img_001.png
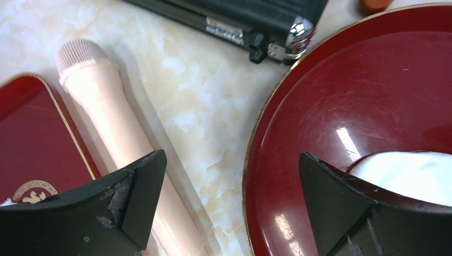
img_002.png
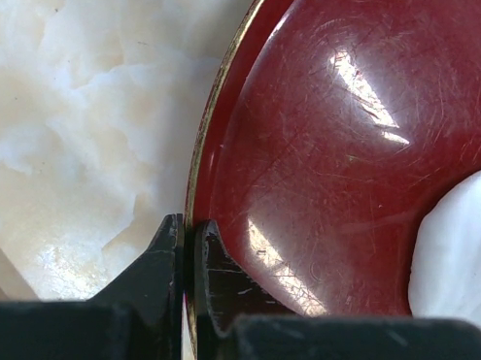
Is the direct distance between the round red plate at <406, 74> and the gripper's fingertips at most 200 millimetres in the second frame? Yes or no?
yes
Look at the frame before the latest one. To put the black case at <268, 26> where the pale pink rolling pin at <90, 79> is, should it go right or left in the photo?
left
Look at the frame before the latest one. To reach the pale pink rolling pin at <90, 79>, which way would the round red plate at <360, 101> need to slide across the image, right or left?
left
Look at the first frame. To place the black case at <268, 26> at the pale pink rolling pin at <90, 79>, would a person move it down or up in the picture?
down
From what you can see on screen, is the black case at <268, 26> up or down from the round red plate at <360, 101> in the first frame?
up
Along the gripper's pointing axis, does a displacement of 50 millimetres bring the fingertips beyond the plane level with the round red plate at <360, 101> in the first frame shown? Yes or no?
no
